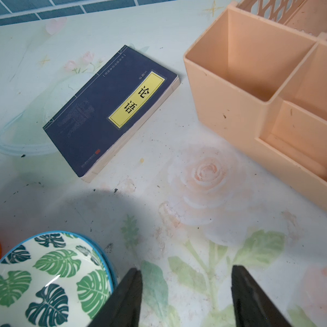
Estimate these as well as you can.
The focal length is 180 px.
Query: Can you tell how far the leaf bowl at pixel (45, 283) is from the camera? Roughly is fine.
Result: Approximately 20cm.
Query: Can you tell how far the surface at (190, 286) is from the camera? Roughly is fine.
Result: Approximately 18cm.
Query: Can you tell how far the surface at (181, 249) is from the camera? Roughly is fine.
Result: Approximately 20cm.
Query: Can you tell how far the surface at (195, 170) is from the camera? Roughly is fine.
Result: Approximately 22cm.
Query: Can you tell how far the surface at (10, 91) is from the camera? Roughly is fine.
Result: Approximately 40cm.
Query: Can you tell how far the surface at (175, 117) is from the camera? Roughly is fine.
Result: Approximately 26cm.
